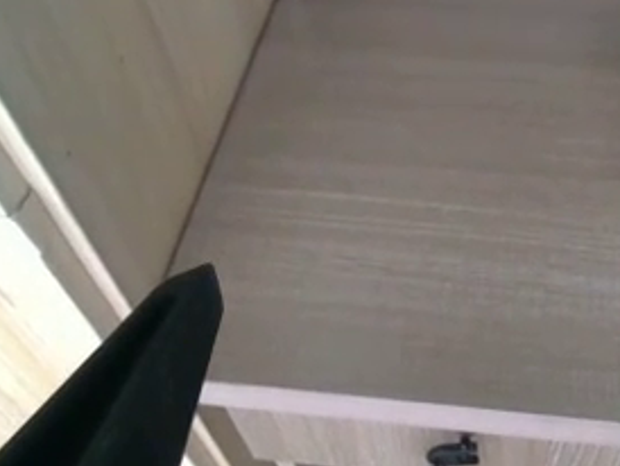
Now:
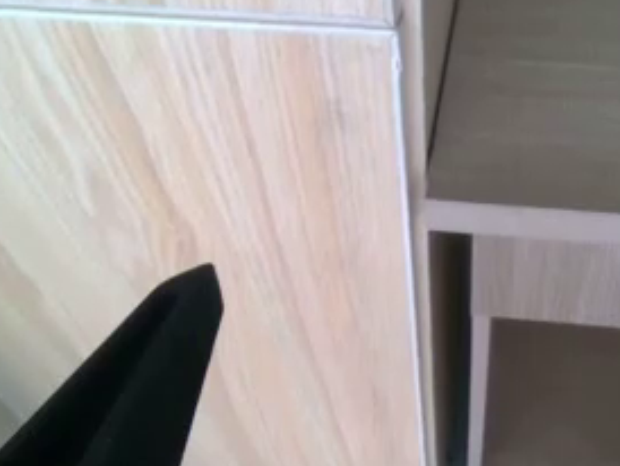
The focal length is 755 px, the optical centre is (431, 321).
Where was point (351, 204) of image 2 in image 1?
[63, 368]
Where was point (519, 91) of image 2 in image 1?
[272, 229]
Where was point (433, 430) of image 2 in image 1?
out of view
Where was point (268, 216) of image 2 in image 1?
out of view
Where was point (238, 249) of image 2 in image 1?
out of view
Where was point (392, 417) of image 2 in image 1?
out of view
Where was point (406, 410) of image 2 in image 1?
out of view
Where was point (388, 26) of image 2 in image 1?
out of view
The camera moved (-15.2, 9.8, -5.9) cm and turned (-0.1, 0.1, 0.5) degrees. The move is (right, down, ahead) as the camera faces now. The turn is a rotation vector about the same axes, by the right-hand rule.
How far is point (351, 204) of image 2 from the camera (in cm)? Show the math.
Same point in image 1: (63, 368)
Lens distortion: small
With the camera's turn undone = (63, 368) rotated by (0.1, -0.1, -0.5) degrees = (62, 370)
Shift in x = 62 - 351 = -289 px
Pixels from centre = 62 - 431 = -369 px
Depth = (focal length · move right - pixels from centre · move ahead) / shift = (755 · (-15.2) - (-369) · (-5.9)) / (-289) = (-11476 - 2177.1) / (-289) = -13653.1 / (-289) = 47.2 cm
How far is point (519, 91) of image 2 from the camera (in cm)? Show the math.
Same point in image 1: (272, 229)
Lens distortion: small
With the camera's turn undone = (272, 229) rotated by (0.1, -0.1, -0.5) degrees = (270, 229)
Shift in x = 270 - 519 = -249 px
Pixels from centre = 270 - 431 = -161 px
Depth = (focal length · move right - pixels from centre · move ahead) / shift = (755 · (-15.2) - (-161) · (-5.9)) / (-249) = (-11476 - 949.9) / (-249) = -12425.9 / (-249) = 49.9 cm
